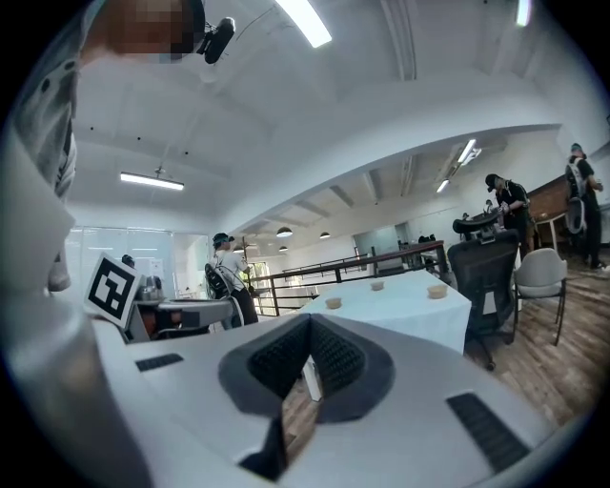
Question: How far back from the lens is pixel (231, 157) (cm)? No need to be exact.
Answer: Its depth is about 289 cm.

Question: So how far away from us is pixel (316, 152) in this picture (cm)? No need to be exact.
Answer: Close to 200 cm.

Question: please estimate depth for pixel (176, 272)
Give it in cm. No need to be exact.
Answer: 402 cm.

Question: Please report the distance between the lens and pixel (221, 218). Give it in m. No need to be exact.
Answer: About 3.48 m from the camera.

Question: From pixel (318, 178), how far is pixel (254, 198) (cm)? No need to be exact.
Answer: Just about 148 cm.

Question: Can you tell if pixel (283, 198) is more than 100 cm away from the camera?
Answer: yes

